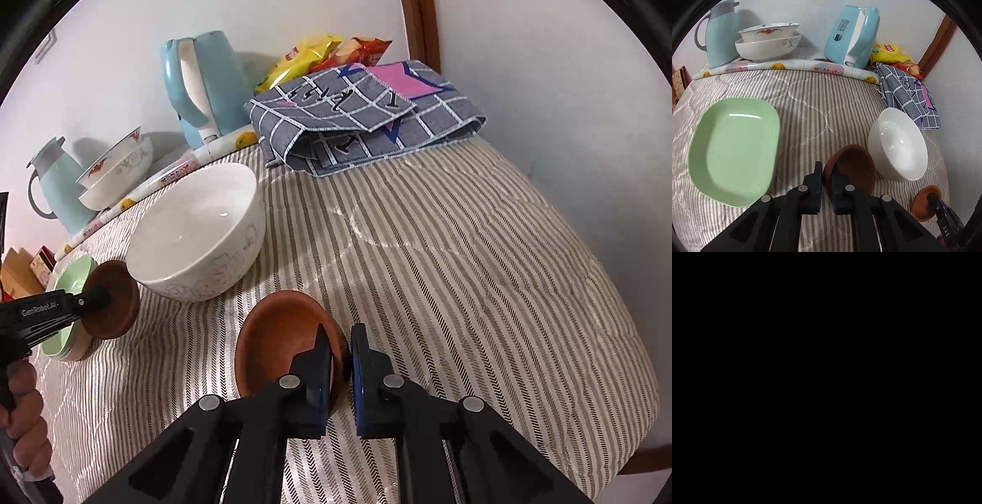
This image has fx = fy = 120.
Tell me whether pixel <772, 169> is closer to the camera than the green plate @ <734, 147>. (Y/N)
Y

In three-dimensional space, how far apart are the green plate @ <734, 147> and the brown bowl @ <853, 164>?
165 mm

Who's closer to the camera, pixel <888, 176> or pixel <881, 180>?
Pixel <888, 176>

